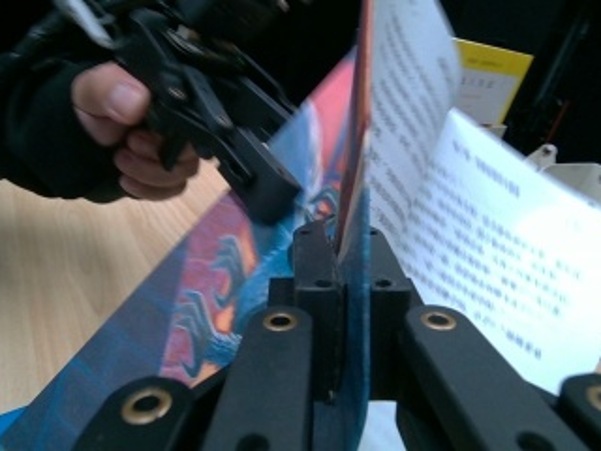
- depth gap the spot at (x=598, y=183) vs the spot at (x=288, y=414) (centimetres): 30
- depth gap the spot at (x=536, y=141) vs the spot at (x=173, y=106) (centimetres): 167
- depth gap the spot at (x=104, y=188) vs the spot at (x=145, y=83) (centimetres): 7
